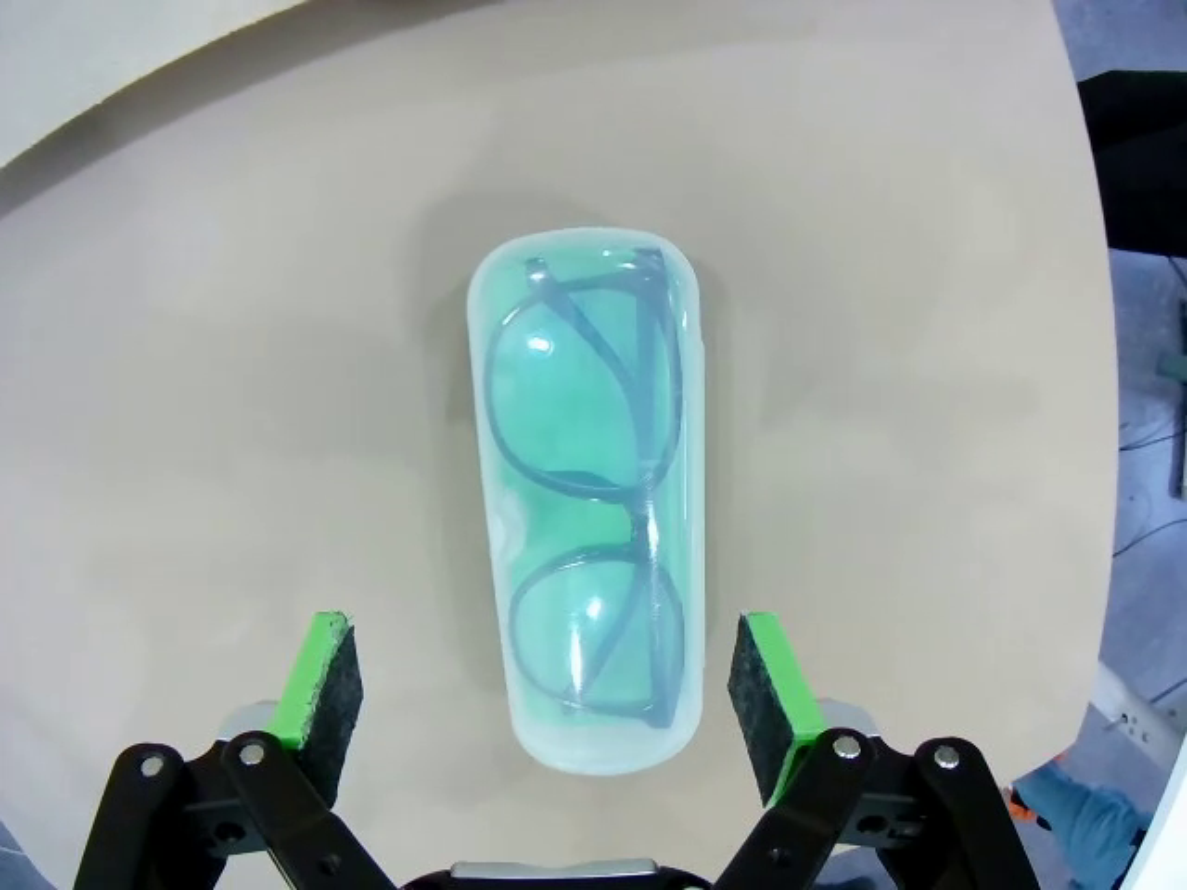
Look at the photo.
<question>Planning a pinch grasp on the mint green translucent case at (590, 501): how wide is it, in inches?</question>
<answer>2.4</answer>
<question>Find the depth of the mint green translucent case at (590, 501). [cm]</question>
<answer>17.7</answer>
